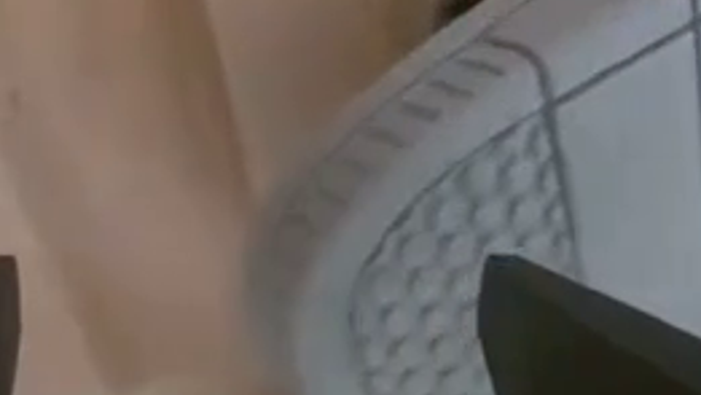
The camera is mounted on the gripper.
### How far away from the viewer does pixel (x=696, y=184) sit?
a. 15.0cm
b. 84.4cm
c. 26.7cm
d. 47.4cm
a. 15.0cm

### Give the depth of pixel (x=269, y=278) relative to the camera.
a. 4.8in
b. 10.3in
a. 4.8in

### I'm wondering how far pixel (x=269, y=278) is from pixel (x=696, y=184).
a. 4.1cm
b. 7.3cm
b. 7.3cm

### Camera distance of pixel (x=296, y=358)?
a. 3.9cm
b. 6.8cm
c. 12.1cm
c. 12.1cm

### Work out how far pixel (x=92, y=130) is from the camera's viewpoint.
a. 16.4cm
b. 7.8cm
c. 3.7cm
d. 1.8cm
a. 16.4cm

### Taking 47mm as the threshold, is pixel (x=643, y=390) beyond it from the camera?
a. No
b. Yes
b. Yes

